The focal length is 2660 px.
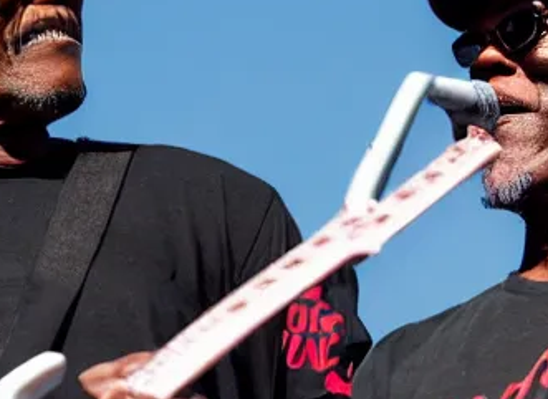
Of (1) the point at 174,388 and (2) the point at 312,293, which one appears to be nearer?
(1) the point at 174,388

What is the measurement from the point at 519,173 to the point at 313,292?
630mm

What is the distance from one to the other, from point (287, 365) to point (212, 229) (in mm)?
321

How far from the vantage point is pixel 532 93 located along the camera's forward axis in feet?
18.2

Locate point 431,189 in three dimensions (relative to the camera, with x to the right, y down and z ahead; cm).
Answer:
(28, -2, 467)

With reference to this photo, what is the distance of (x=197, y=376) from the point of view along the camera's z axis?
4275 mm

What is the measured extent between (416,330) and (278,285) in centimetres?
131

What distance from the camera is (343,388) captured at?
511 centimetres

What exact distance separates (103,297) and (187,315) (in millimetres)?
171

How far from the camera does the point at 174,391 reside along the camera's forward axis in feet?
13.9

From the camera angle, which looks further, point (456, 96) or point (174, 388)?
point (456, 96)

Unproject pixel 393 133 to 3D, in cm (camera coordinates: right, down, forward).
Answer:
(21, -12, 477)

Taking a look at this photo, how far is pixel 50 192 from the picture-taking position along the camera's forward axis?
5321 mm

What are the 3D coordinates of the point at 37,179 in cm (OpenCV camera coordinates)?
(-48, -4, 537)

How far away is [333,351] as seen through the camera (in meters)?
5.10

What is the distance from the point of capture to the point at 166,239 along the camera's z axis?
204 inches

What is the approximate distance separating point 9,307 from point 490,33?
1245mm

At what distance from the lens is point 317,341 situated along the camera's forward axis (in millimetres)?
5113

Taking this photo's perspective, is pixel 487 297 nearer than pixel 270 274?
No

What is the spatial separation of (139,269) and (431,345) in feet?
2.42

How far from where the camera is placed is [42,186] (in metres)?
5.35
